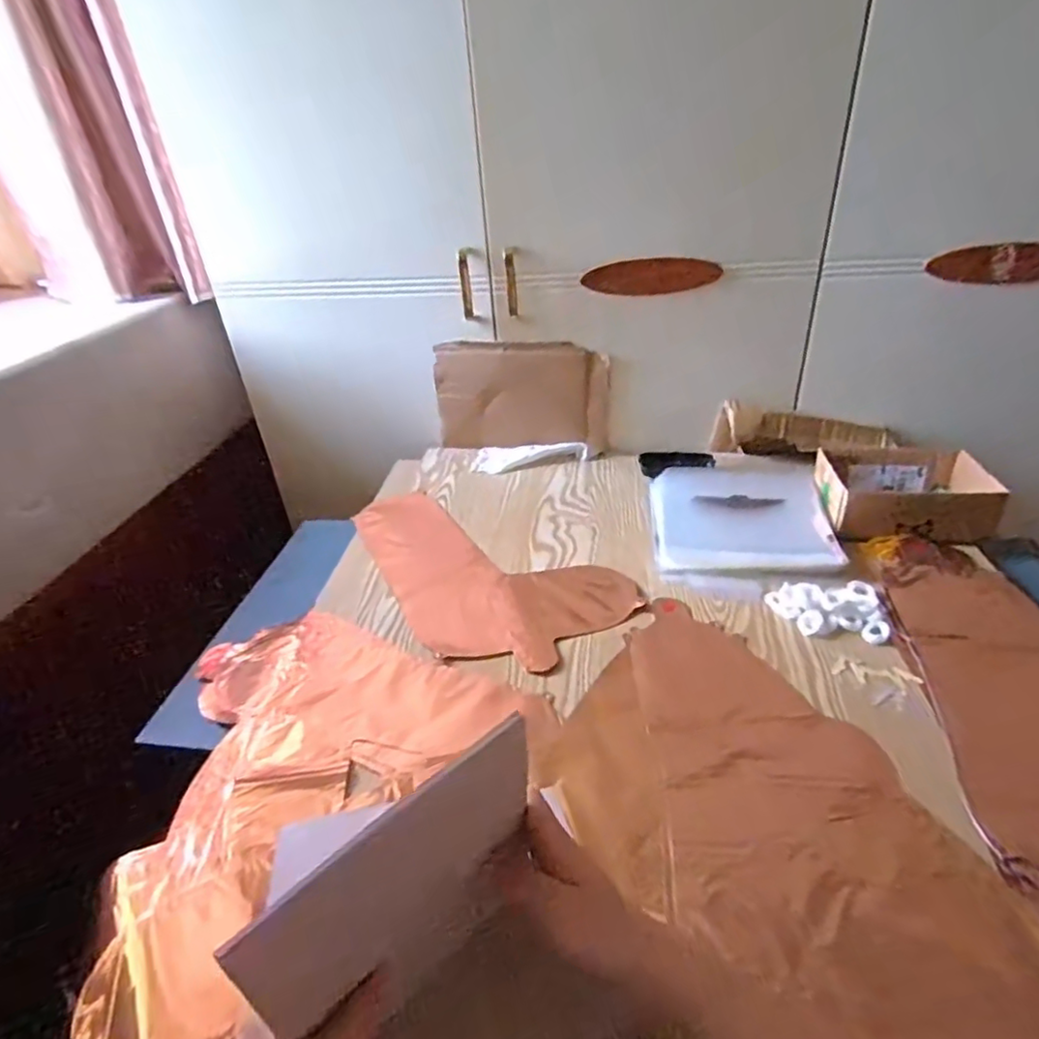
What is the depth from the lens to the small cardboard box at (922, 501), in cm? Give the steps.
Edges: (817, 490), (1008, 497)
True size across the view: about 26.0 cm
Apparent size = sqrt((1008 - 817)^2 + (497 - 490)^2) = 191 px
Focal length: about 610 px
Distance from the camera = focal length * true size / apparent size = 610 * 26.0 / 191 = 83.0 cm
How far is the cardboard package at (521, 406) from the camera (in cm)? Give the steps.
Edges: (435, 391), (609, 398)
True size across the view: about 28.5 cm
Apparent size = sqrt((609 - 435)^2 + (398 - 391)^2) = 174 px
Distance from the camera = focal length * true size / apparent size = 610 * 28.5 / 174 = 99.9 cm
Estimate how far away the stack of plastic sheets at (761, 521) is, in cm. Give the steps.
Edges: (650, 516), (827, 516)
True size across the view: about 24.9 cm
Apparent size = 827 - 650 = 177 px
Distance from the camera = focal length * true size / apparent size = 610 * 24.9 / 177 = 85.8 cm
